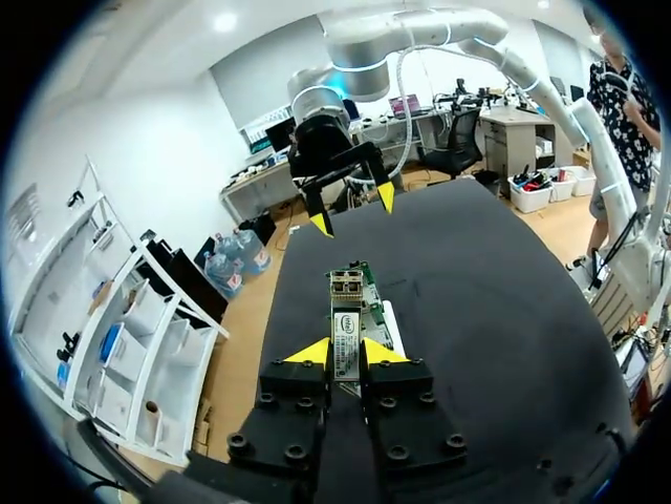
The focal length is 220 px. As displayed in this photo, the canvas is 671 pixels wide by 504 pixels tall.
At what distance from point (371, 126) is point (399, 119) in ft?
1.133

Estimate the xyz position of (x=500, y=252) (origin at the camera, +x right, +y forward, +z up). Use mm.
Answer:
(341, 400, 9)

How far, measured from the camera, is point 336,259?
1.904 ft

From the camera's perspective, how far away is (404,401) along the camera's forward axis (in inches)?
2.65

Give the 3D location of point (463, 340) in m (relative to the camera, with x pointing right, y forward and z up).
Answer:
(0.194, 0.307, -0.138)

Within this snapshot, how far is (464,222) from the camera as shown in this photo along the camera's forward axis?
0.512m

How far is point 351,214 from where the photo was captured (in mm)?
735

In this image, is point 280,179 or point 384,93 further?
point 280,179

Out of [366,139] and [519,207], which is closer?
[519,207]

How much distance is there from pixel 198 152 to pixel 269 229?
4.673 feet

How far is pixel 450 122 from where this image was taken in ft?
6.592

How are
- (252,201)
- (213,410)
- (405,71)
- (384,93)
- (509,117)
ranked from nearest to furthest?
(384,93) → (213,410) → (509,117) → (405,71) → (252,201)

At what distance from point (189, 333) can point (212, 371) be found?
1.240 ft

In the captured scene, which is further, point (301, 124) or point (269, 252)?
point (269, 252)

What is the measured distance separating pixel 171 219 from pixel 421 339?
7.872 ft

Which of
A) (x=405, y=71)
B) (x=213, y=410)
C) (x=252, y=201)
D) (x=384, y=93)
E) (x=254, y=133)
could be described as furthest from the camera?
(x=252, y=201)

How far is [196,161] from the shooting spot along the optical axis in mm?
2072

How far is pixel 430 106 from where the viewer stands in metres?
2.131

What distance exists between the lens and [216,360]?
1386mm

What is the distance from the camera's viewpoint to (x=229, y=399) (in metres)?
1.096

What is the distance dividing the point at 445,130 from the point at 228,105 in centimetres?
307.1

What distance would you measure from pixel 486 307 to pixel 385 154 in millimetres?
2821

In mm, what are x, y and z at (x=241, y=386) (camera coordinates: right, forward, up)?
(-690, 1159, -863)
